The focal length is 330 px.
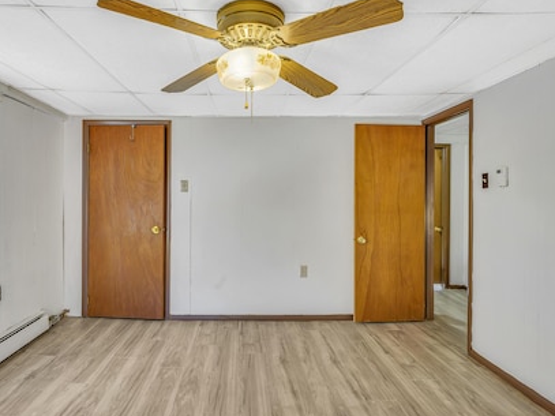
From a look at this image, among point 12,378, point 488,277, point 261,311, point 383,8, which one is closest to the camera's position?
point 383,8

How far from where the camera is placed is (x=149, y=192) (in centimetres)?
335

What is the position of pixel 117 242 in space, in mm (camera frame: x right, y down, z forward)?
(-1717, 361, 3347)

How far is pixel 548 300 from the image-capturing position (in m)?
2.29

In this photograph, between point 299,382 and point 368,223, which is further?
point 368,223

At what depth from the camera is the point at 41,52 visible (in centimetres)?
177

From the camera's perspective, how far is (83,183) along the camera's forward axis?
329 cm

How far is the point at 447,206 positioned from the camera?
508 centimetres

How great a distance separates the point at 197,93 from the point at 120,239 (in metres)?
1.78

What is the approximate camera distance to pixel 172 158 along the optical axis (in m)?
3.39

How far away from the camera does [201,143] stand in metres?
3.43

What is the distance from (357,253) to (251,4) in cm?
278

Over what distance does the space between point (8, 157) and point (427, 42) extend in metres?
3.05

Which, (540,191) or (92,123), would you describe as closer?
(540,191)

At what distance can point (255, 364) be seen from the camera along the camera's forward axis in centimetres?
260

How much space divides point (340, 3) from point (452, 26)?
622 millimetres

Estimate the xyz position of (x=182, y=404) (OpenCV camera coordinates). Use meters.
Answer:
(-0.62, 1.23, 2.05)

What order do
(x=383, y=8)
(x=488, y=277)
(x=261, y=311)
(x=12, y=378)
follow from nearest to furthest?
(x=383, y=8) < (x=12, y=378) < (x=488, y=277) < (x=261, y=311)

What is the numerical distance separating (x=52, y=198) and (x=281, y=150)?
240 centimetres

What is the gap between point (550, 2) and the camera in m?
1.53

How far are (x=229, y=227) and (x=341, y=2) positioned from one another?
8.06 ft

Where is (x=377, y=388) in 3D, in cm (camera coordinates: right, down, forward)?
(65, 122, 238)

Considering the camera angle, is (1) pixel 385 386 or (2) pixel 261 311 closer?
(1) pixel 385 386
